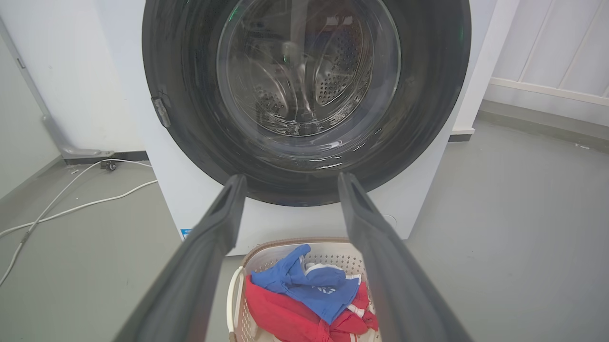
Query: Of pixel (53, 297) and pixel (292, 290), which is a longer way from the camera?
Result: pixel (53, 297)
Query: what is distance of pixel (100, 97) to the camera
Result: 35.2 in
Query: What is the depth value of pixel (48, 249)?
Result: 26.0 in
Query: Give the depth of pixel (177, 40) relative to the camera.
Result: 12.6 in
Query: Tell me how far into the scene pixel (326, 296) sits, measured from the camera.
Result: 17.2 in
